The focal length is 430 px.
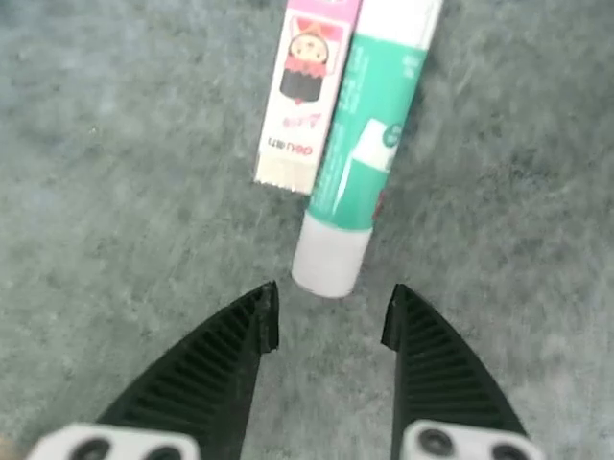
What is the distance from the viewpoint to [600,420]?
17.4 centimetres

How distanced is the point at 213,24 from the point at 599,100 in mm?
113

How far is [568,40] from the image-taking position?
12.2 cm

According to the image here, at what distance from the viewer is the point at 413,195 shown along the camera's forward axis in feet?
0.451

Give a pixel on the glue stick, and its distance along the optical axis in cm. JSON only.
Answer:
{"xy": [369, 144], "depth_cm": 11.5}

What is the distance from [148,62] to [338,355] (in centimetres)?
11.5

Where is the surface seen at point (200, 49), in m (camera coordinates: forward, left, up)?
(0.122, 0.032, 0.051)

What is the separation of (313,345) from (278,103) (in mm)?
88

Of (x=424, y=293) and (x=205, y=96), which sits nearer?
(x=205, y=96)

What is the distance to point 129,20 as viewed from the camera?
119 millimetres

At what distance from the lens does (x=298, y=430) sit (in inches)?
6.83

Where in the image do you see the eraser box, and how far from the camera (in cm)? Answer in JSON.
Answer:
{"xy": [305, 91], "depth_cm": 11.2}

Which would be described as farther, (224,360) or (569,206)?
(569,206)

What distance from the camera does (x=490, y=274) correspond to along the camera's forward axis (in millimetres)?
148

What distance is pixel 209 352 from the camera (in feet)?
0.331

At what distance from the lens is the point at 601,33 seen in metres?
0.121

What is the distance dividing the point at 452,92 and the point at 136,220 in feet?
0.345

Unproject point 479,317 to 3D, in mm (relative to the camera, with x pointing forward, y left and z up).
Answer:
(154, -58, -31)
